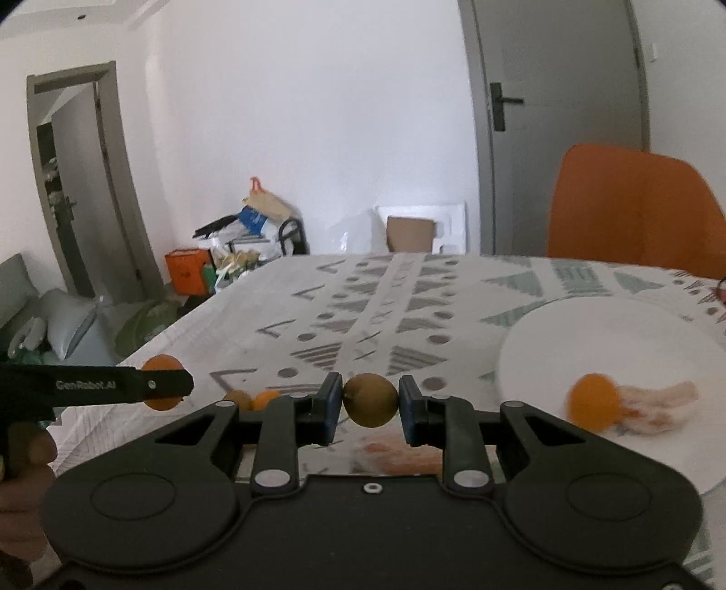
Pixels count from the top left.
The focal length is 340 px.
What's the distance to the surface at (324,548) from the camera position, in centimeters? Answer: 4.0 cm
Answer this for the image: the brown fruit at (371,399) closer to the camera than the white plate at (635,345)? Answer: Yes
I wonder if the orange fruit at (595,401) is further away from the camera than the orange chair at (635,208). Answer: No
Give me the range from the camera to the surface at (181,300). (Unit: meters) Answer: 2.309 m
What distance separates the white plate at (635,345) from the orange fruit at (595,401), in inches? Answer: 4.1 in
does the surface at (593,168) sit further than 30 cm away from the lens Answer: Yes
